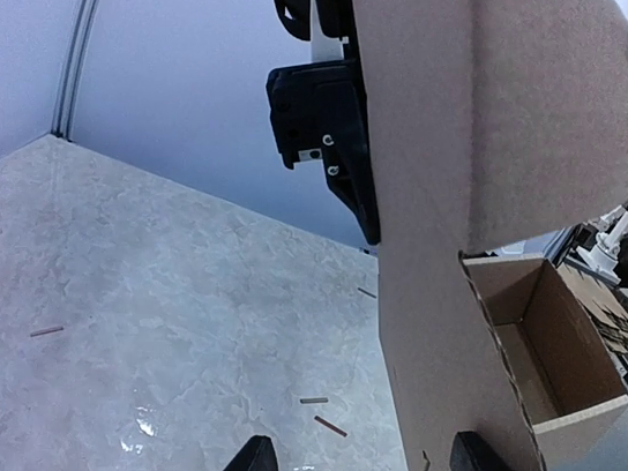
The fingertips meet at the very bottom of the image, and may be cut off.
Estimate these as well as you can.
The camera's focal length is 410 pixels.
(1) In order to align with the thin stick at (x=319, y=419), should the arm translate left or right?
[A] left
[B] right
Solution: A
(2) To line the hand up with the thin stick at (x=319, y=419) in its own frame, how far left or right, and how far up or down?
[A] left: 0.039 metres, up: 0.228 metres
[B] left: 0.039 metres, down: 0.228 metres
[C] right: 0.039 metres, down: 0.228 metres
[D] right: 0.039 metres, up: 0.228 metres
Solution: B
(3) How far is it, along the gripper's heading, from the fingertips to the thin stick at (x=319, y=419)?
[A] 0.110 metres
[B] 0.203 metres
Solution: B
